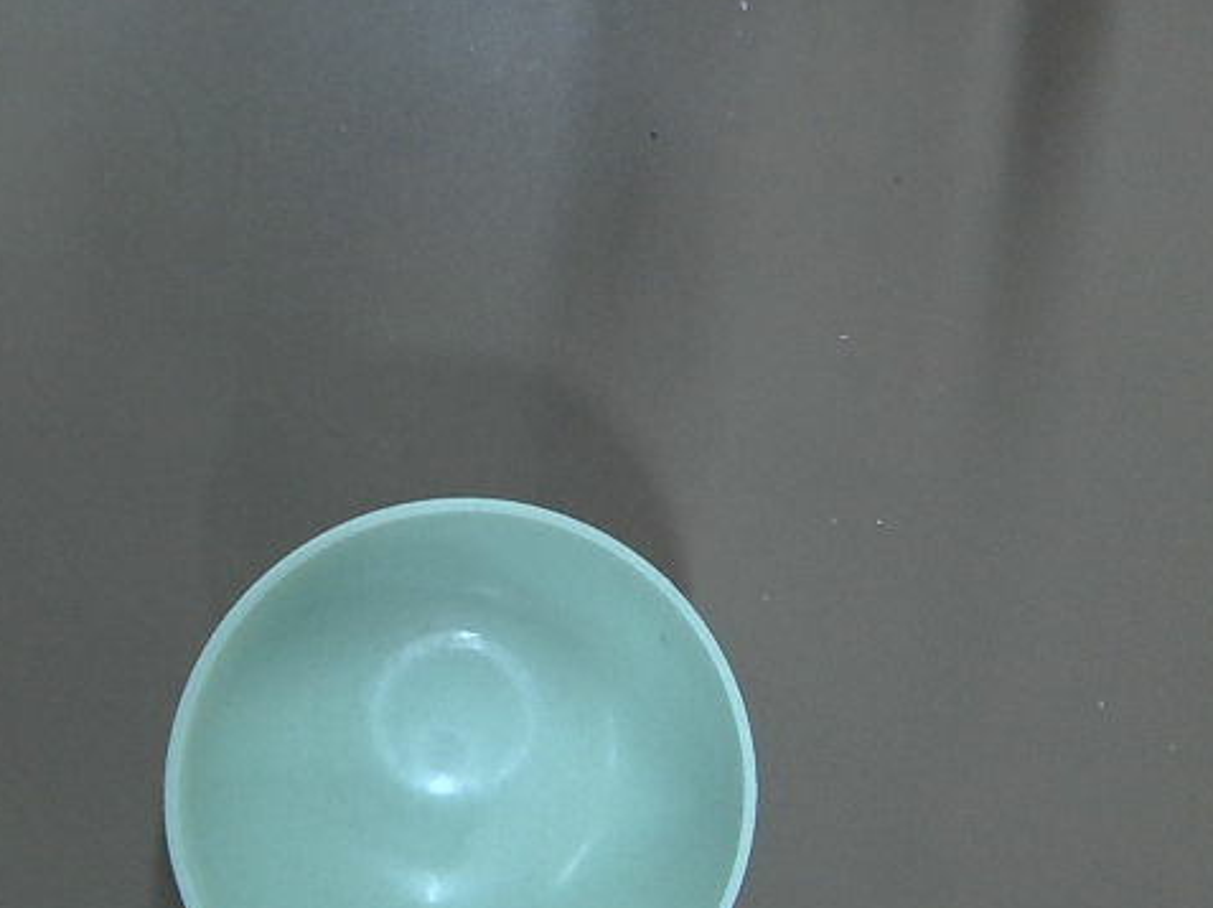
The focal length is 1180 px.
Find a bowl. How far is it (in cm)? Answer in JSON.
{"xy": [461, 782], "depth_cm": 31.9}
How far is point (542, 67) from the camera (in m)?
0.325
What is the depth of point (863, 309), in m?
0.330
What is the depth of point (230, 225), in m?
0.321
